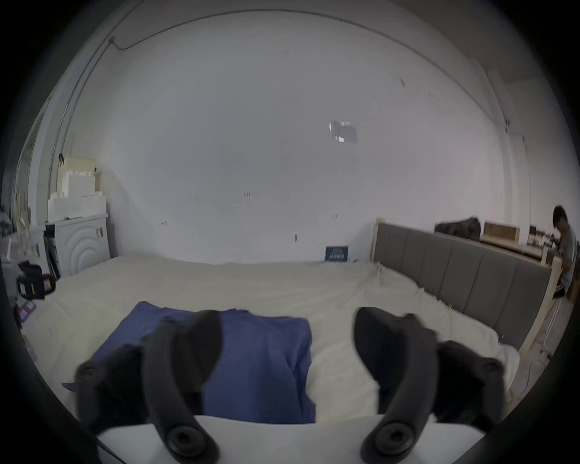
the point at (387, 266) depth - 38 in
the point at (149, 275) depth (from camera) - 29 in
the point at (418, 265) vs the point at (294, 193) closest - the point at (418, 265)
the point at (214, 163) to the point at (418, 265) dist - 53 in
